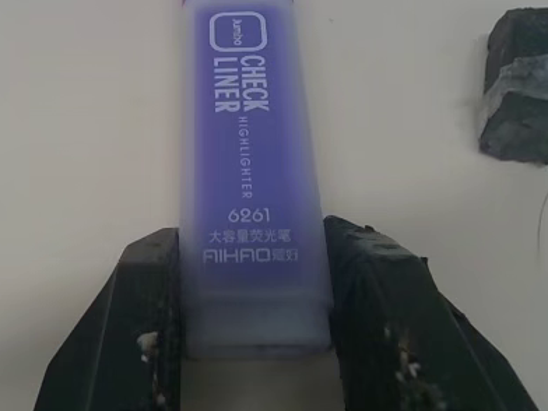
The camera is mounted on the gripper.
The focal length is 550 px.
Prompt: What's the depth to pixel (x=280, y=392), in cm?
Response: 8.8 cm

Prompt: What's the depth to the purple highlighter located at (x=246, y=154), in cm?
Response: 10.1 cm

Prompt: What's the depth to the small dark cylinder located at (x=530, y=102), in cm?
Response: 11.6 cm

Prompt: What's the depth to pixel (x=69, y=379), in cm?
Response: 6.3 cm

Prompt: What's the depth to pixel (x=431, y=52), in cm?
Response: 13.6 cm

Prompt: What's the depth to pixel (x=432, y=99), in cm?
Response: 13.0 cm

